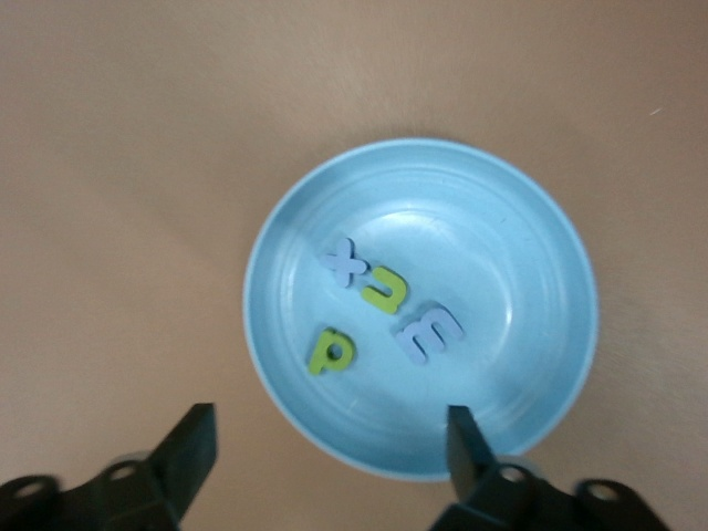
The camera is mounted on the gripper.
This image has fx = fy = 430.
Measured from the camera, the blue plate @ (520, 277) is 24.7 cm away.
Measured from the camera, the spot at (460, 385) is 26.6 cm away.
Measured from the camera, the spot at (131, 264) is 30.2 cm away.
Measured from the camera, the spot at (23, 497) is 9.6 cm away.
